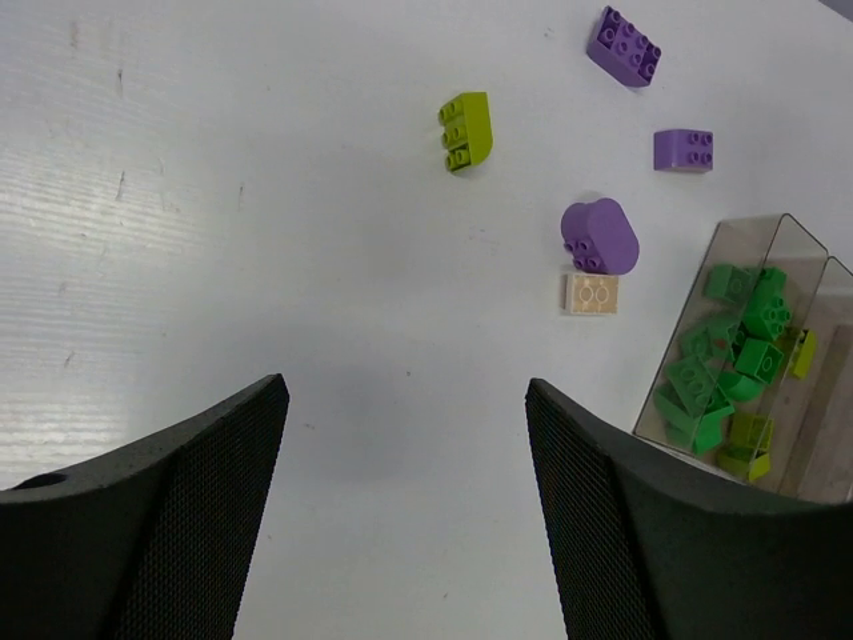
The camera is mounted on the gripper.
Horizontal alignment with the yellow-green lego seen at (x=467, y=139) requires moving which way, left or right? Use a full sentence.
The yellow-green lego seen at (x=467, y=139) is positioned to the gripper's right.

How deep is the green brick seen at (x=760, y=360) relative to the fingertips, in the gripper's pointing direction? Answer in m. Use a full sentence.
Projected onto the approach axis, the distance from the fingertips to the green brick seen at (x=760, y=360) comes to 0.179 meters.

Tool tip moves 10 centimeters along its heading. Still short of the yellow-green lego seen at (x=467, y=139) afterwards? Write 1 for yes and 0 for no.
1

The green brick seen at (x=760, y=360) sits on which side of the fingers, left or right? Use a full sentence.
With respect to the fingers, the green brick seen at (x=760, y=360) is located on the right.

